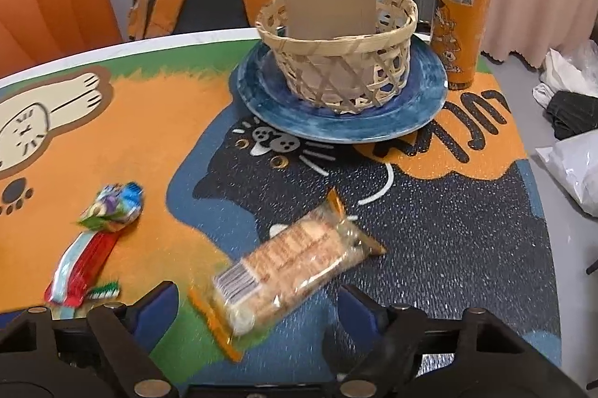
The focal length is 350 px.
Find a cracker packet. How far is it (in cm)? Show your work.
Pixel: (260, 289)
Opposite edges: (210, 330), (354, 224)
Size in the image = √((354 − 210)² + (330 − 224)²) = 179 px
True size ≈ 9.8 cm
Depth = focal length × true size ÷ size in the image = 350 × 9.8 ÷ 179 = 19.2 cm
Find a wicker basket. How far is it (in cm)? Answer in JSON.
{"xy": [346, 73], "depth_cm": 19.9}
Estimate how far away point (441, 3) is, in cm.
20.6
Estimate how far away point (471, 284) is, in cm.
17.4
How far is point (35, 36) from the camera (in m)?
0.845
